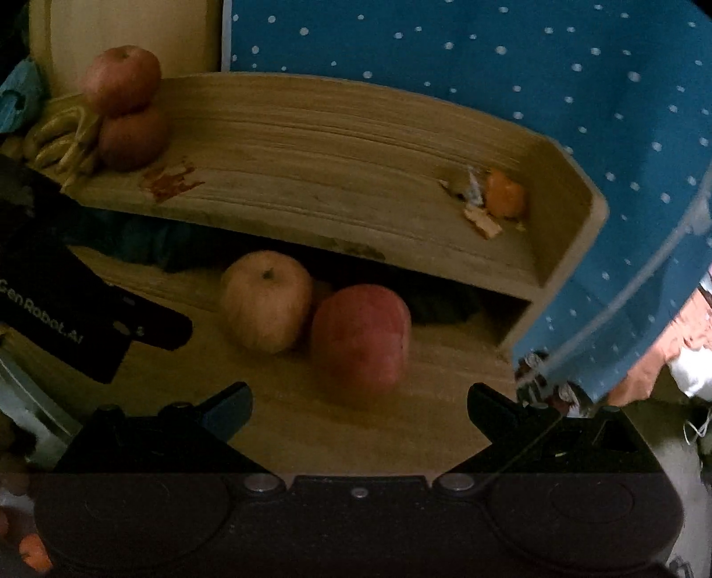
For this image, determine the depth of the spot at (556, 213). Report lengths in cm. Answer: 18.6 centimetres.
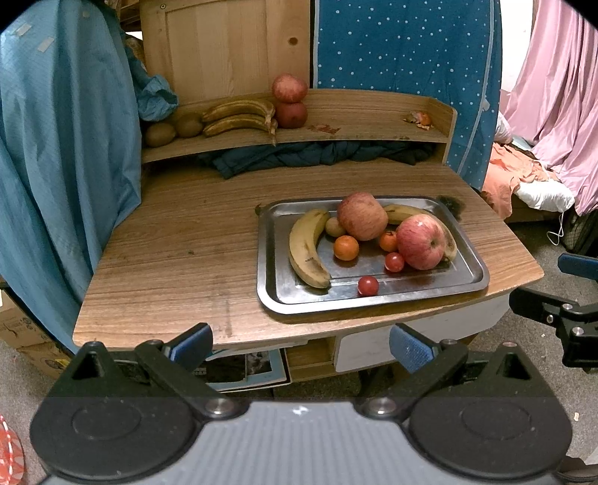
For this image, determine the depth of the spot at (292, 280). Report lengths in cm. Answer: 33.0 centimetres.
